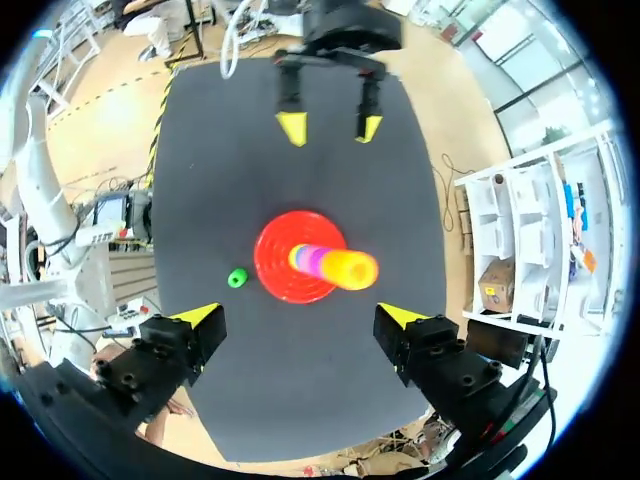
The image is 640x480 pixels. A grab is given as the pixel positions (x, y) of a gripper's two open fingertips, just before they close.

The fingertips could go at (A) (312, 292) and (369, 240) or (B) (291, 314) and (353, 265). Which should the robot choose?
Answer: A

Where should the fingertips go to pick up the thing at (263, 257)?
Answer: [[331, 295], [348, 238]]

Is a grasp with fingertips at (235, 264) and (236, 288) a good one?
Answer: Yes

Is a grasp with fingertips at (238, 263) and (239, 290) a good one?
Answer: Yes

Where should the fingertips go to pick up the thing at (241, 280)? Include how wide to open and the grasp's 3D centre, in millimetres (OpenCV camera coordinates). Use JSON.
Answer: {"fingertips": [[229, 268], [248, 285]], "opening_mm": 46, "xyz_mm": [-119, 76, 352]}

